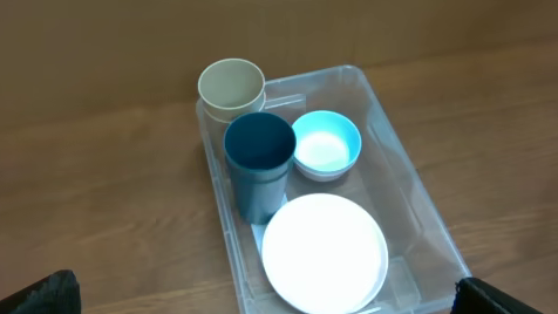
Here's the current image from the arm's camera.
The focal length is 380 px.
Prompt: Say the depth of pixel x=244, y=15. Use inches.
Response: about 24.9 in

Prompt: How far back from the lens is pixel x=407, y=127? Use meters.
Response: about 0.735 m

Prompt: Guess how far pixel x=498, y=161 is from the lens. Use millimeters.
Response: about 699 mm

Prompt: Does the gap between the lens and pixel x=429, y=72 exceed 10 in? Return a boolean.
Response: true

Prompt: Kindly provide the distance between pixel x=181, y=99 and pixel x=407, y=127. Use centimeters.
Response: about 44.8 cm

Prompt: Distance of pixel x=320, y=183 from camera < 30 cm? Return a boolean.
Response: false

